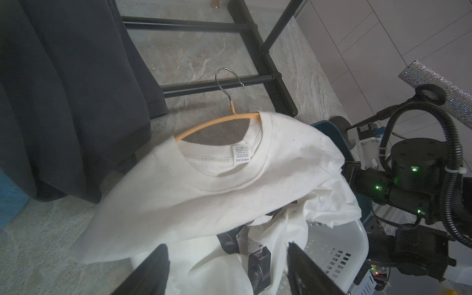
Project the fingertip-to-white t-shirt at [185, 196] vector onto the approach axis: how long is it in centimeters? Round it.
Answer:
9 cm.
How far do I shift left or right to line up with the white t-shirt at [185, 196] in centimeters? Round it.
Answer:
5 cm to the left.
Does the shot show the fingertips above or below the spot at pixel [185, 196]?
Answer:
Below.
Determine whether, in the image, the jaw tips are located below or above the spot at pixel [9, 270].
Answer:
Above.
